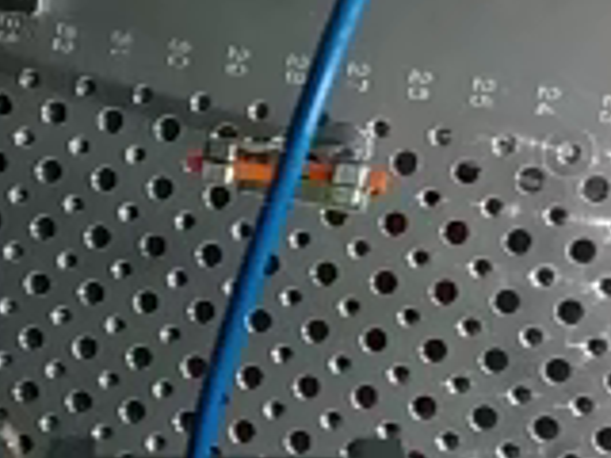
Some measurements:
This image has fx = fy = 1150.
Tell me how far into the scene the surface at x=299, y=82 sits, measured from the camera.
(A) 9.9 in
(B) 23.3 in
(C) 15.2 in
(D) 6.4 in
C
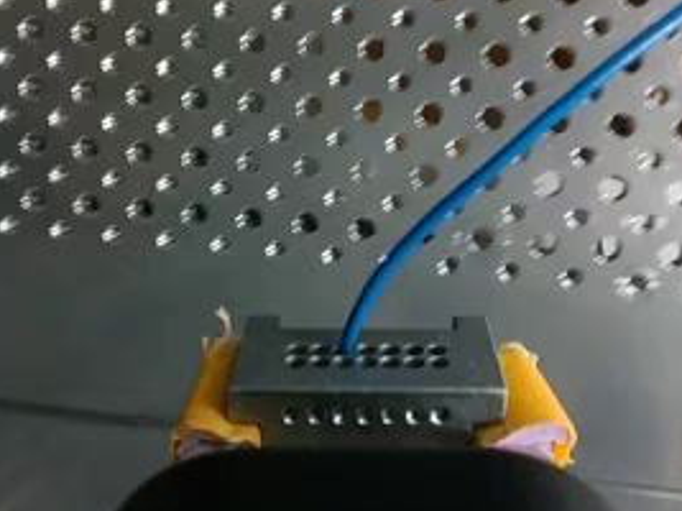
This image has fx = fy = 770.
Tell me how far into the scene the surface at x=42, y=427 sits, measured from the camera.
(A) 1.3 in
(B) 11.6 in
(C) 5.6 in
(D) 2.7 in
B
